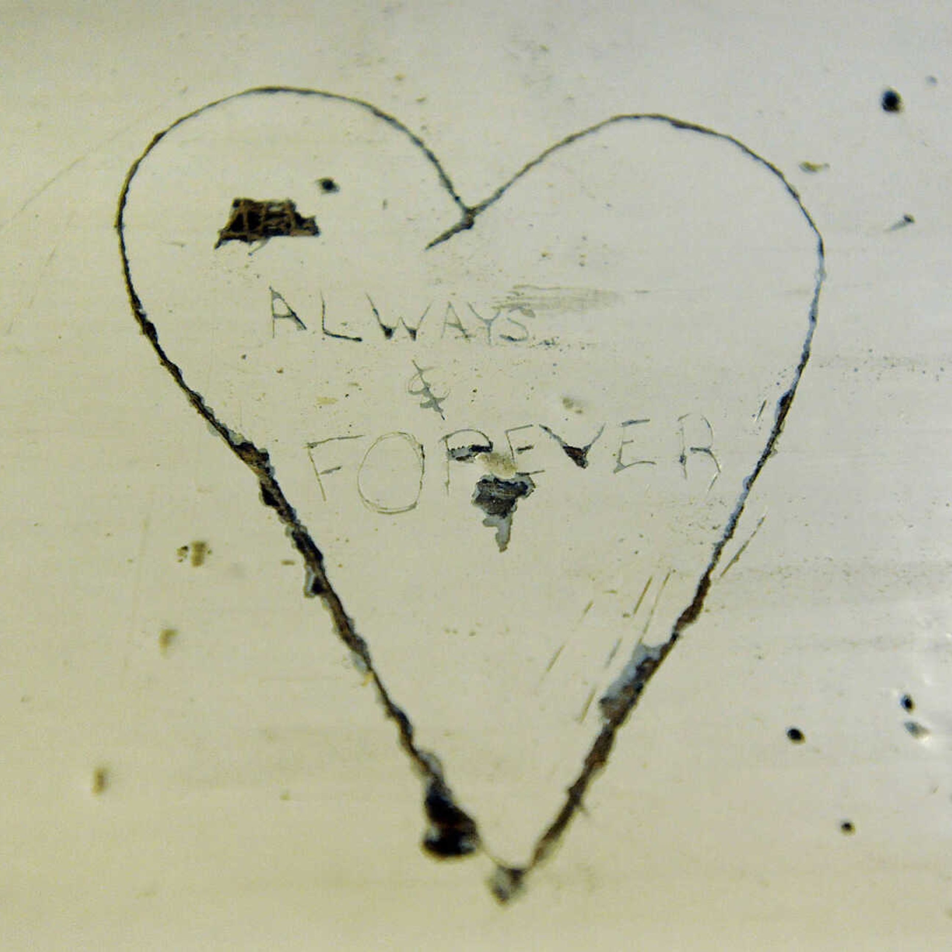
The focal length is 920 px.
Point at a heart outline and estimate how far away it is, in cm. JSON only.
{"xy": [318, 585], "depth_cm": 13.4}
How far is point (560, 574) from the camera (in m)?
0.14
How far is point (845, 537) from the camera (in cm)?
13.9
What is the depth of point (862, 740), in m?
0.13
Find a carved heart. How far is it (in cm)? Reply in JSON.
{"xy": [483, 408], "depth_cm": 14.4}
